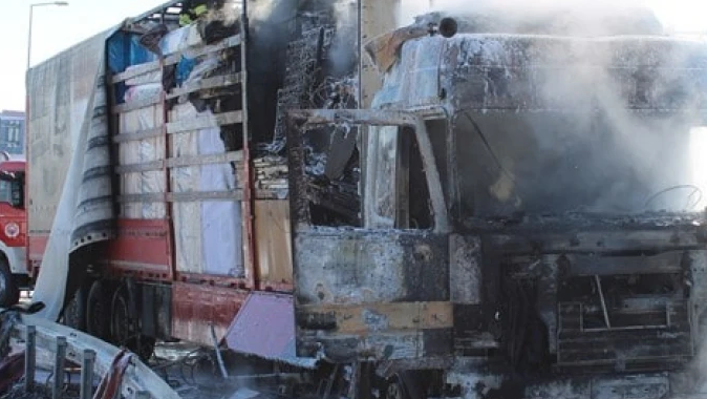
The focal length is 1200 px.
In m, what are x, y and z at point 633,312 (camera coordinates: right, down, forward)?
(1.68, 0.68, 7.15)

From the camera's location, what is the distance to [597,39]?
7667 millimetres

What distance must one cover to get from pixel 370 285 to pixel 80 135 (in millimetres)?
7046

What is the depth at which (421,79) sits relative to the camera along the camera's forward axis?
7.69 metres

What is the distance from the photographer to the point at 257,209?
9.88 meters

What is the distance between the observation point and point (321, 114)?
6993 millimetres

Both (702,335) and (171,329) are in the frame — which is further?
(171,329)

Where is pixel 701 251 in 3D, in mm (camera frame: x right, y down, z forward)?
(2147, 320, 7318)

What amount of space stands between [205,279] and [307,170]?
2141 millimetres

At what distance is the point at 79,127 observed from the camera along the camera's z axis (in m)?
13.3

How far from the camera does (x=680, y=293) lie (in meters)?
7.25

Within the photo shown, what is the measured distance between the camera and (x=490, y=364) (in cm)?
703

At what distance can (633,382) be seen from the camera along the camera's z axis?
7.10 m

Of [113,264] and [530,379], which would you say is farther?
[113,264]

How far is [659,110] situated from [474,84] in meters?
1.25

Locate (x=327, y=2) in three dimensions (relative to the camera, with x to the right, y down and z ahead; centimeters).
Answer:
(-22, -167, 1027)

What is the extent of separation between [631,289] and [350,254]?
1.78m

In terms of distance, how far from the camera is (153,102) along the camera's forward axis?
469 inches

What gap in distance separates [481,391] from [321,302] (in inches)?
42.4

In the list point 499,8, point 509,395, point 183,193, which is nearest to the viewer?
point 509,395

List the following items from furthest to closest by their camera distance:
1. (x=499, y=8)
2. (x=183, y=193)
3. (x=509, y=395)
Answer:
1. (x=183, y=193)
2. (x=499, y=8)
3. (x=509, y=395)

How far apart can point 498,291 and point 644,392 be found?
108 centimetres

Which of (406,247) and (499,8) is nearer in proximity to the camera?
(406,247)
